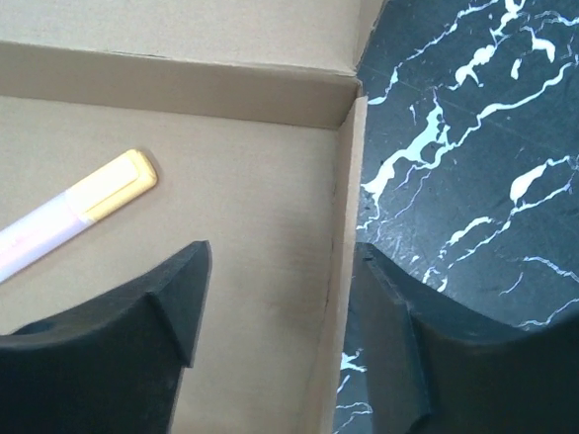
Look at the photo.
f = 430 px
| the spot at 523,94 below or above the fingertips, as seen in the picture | above |
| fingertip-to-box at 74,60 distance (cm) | 13.7 |
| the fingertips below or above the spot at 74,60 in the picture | below |
